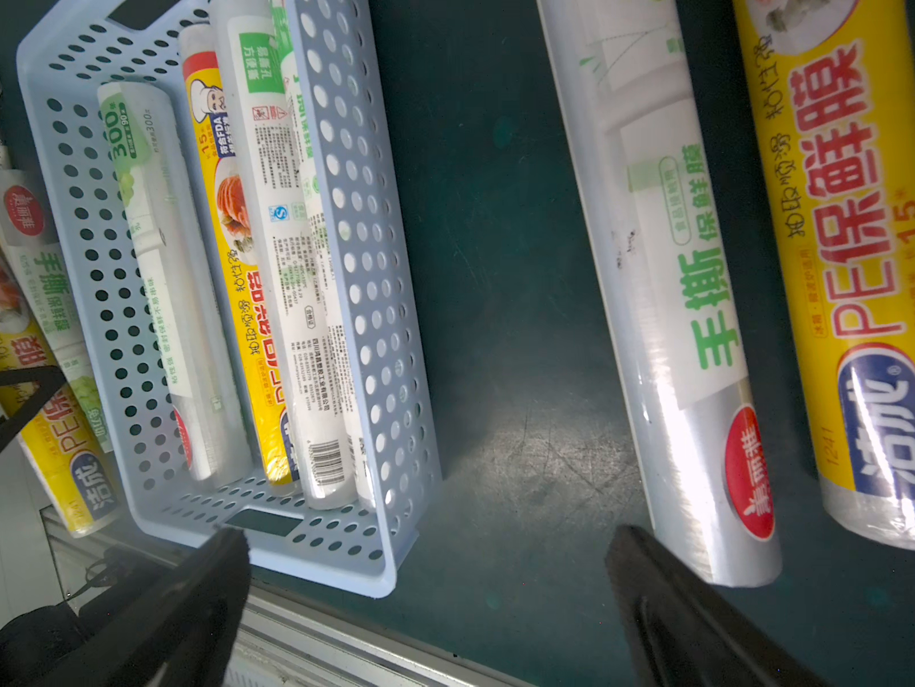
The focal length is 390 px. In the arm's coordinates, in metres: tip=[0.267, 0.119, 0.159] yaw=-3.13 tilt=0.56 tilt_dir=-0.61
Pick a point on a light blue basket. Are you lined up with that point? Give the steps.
Light blue basket: pixel (347, 547)
Going straight down, the gripper lands at: (547, 390)
Gap right in the image ≈ -0.097 m
Gap up in the image ≈ -0.084 m
Image right, in the arm's axes = (cos(yaw), sin(yaw)) = (cos(-3.13), sin(-3.13)) = (-1.000, -0.012)
Image up, in the arm's axes = (-sin(yaw), cos(yaw)) = (0.012, -1.000)
Move = gap right × image right + gap up × image up = -0.097 × (-1.000, -0.012) + (-0.084) × (0.012, -1.000) = (0.096, 0.085) m
Target = tip + move = (0.267, 0.119) + (0.096, 0.085) = (0.363, 0.204) m
Length of the move = √(0.096² + 0.085²) = 0.128 m
Lined up (within 0.02 m)? 0.128 ≥ 0.02, so no
